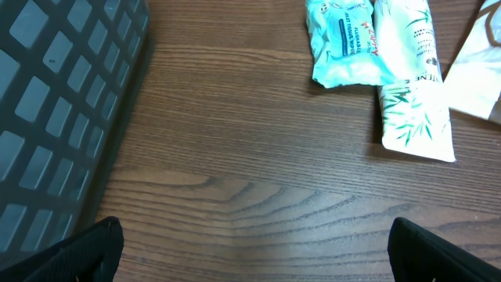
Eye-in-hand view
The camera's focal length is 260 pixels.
For the fingertips to be even with the long packet at <412, 98>, the arm must advance 14.7 cm.
For the arm to point straight at the long packet at <412, 98>, its up/down shift in the gripper's own frame is 0.8 cm up.
From the hand's current position, the long packet at <412, 98> is to the right.
